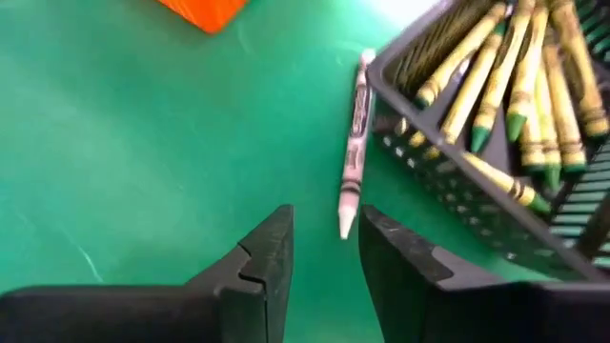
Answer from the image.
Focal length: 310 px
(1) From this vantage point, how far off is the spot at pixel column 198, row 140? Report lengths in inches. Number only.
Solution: 5.6
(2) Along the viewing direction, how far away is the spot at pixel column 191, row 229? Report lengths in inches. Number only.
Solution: 5.2
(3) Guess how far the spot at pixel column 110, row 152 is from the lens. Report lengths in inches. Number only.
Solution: 5.4
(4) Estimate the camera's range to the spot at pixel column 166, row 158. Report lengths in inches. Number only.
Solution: 5.5
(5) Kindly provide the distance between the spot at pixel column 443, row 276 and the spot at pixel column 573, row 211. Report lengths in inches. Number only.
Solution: 4.5
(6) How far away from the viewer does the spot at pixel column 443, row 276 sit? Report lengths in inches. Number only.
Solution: 2.4
